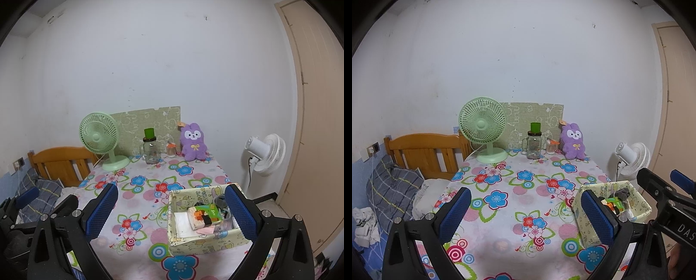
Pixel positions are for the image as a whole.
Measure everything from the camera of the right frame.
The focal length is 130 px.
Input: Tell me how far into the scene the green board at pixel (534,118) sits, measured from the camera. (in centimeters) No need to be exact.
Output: Roughly 77 cm.
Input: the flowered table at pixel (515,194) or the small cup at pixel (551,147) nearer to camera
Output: The flowered table.
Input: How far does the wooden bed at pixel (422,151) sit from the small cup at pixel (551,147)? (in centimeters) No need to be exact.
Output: Roughly 90 cm.
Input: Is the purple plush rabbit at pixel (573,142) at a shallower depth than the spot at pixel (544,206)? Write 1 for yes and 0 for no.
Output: 0
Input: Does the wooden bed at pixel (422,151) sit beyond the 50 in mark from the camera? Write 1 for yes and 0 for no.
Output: 0
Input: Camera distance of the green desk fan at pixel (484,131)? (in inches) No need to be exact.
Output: Roughly 22 in.
